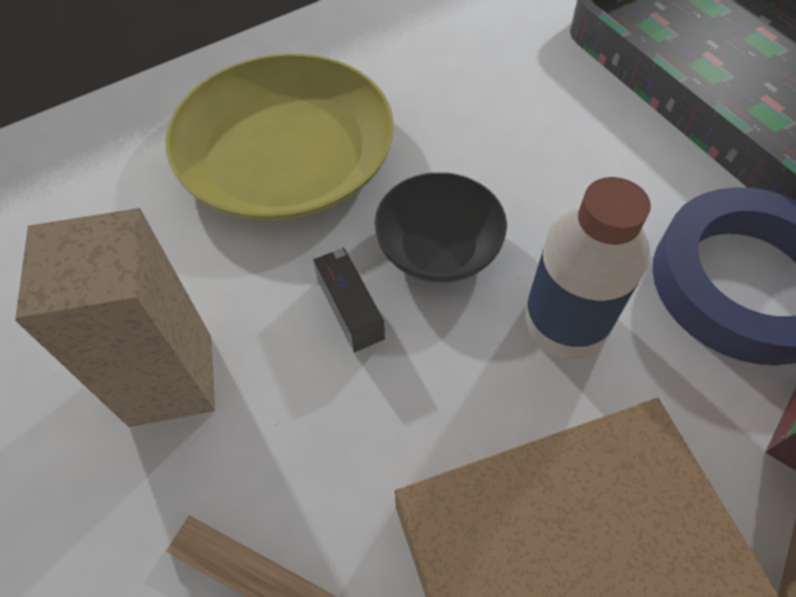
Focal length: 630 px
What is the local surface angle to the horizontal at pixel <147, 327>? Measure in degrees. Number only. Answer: 90
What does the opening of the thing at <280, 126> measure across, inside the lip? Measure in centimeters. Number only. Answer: 15.3
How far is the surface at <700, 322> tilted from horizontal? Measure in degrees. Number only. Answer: 90
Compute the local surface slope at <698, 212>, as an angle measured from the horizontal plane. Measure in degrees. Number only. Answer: 0
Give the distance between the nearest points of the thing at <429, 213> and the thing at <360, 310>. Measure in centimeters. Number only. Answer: 2.0
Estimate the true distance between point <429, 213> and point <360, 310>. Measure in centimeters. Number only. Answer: 10.0
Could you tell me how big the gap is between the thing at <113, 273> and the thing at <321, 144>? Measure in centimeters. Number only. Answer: 7.7
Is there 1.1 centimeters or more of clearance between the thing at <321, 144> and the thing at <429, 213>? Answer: yes
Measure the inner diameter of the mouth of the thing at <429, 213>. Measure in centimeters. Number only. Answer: 7.9
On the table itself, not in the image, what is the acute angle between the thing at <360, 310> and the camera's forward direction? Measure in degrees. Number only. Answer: 25
